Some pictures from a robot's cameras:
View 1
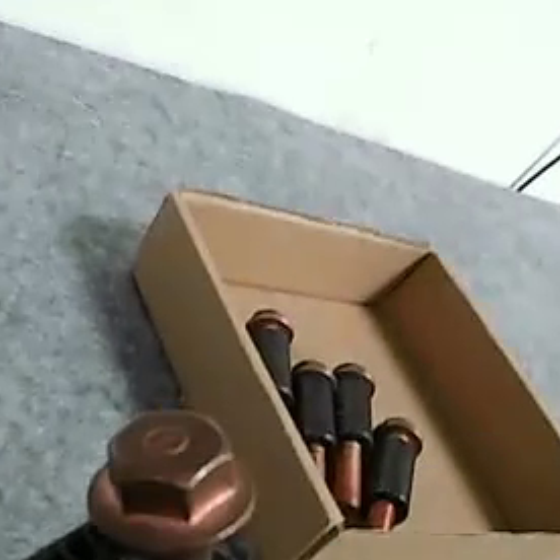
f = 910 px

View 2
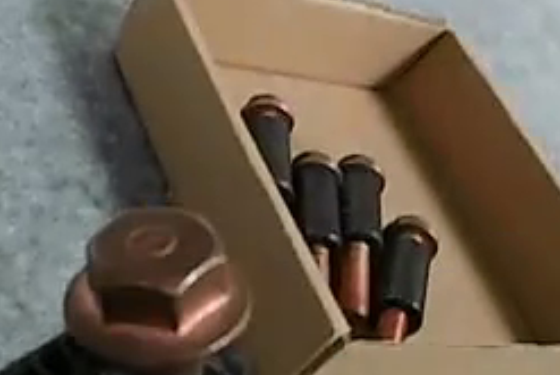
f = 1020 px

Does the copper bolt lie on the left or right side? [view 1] left
